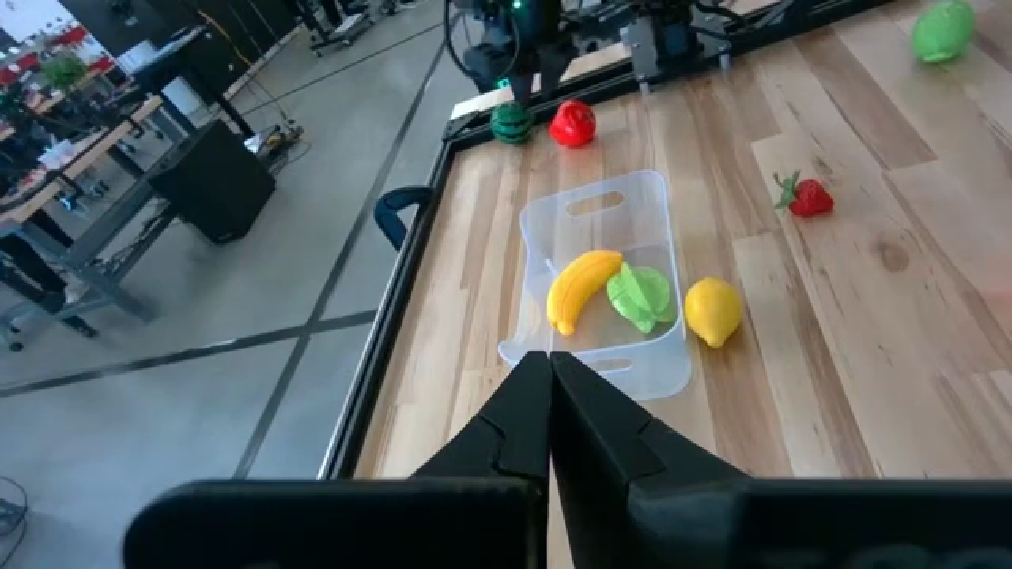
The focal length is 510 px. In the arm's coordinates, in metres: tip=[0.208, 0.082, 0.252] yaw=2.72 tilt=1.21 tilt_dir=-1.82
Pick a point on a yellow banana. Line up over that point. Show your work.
Yellow banana: pixel (577, 291)
Spot straight below the gripper: below the image
Offset right in the image ≈ -0.051 m
Offset up in the image ≈ 0.273 m
Image right, in the arm's axes = (cos(yaw), sin(yaw)) = (cos(2.72), sin(2.72)) = (-0.912, 0.409)
Image up, in the arm's axes = (-sin(yaw), cos(yaw)) = (-0.409, -0.912)
Move = offset right * image right + offset up * image up = -0.051 * (-0.912, 0.409) + 0.273 * (-0.409, -0.912) = (-0.065, -0.270) m
Target = tip + move = (0.208, 0.082) + (-0.065, -0.270) = (0.143, -0.188) m
Distance to move = sqrt((-0.065)^2 + (-0.270)^2) = 0.278 m
Already lined up (within 0.02 m)? 0.278 >= 0.02, so no
